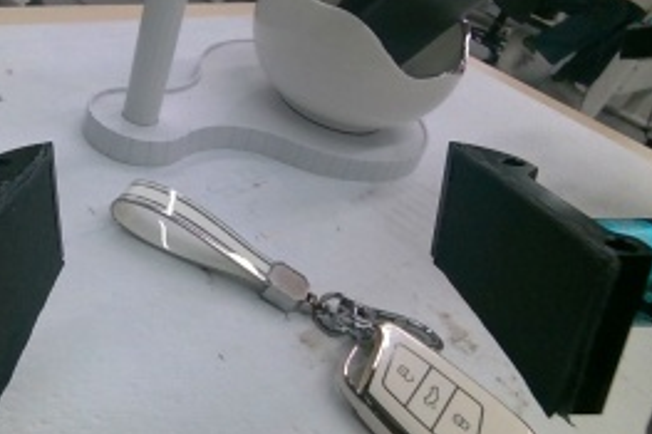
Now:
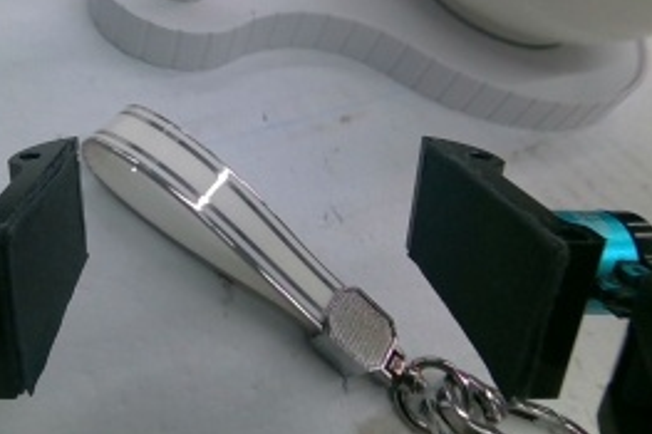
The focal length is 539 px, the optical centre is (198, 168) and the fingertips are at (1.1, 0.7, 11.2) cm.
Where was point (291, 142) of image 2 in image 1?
[227, 200]
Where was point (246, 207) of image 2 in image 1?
[202, 216]
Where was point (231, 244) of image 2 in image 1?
[197, 235]
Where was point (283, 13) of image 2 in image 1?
[207, 127]
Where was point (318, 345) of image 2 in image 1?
[267, 296]
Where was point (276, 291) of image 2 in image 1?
[235, 264]
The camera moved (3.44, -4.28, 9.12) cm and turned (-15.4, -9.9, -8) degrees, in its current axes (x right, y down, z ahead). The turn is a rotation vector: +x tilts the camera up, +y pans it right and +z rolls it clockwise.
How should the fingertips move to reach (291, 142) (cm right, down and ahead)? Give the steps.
Match in image 1: (227, 200)
Lens distortion: small
Corrected for the turn = (227, 200) rotated by (15.4, 9.9, 8) degrees = (329, 63)
Parallax in y = 63 - 142 = -79 px
Pixels from centre = 63 - 168 = -105 px
Depth = (focal length * move down - pixels from centre * move ahead) / parallax = (539 * (-4.28) - (-105) * 9.12) / (-79) = (-2306.92 - (-957.6)) / (-79) = -1349.32 / (-79) = 17.1 cm
Right of the camera = (x - centre x) * depth / focal length = (291 - 198) * 17.1 / 539 = 3.0 cm
Down from the camera = (y - centre y) * depth / focal length = (142 - 168) * 17.1 / 539 = -0.8 cm
From the fingertips = (right, down, depth) - fingertips = (3.0, -0.8, 17.1) - (1.1, 0.7, 11.2) = (1.9, -1.5, 5.9) cm
Would closing now pinch that exact spot? no
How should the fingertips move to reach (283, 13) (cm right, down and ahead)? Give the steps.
Match in image 1: (207, 127)
Lens distortion: small
Corrected for the turn = (207, 127) rotated by (15.4, 9.9, 8) degrees = (322, -19)
Parallax in x = 322 - 283 = 39 px
Pixels from centre = 322 - 198 = 124 px
Depth = (focal length * move right - pixels from centre * move ahead) / parallax = (539 * 3.44 - 124 * 9.12) / 39 = (1854.16 - 1130.88) / 39 = 723.28 / 39 = 18.5 cm
Right of the camera = (x - centre x) * depth / focal length = (283 - 198) * 18.5 / 539 = 2.9 cm
Down from the camera = (y - centre y) * depth / focal length = (13 - 168) * 18.5 / 539 = -5.3 cm
From the fingertips = (right, down, depth) - fingertips = (2.9, -5.3, 18.5) - (1.1, 0.7, 11.2) = (1.8, -6.0, 7.3) cm
Would closing now pinch that exact spot? no
